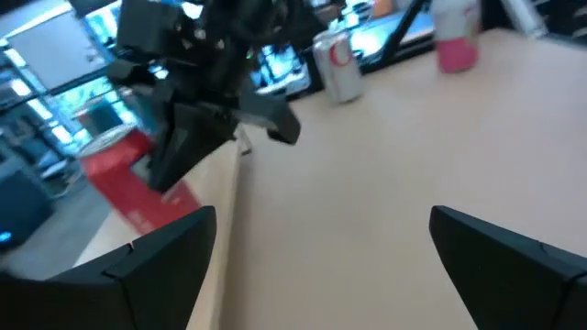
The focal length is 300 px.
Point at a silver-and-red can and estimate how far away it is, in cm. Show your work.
Location: (337, 64)
Endpoints: (327, 31), (348, 100)
Size in pixels = √((348 − 327)² + (100 − 31)²) = 72 px
Actual size ≈ 12.6 cm
Distance = focal length × actual size ÷ size in pixels = 300 × 12.6 ÷ 72 = 52.5 cm
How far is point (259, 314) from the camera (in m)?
0.28
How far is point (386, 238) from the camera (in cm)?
29.5
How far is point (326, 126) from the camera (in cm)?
52.6
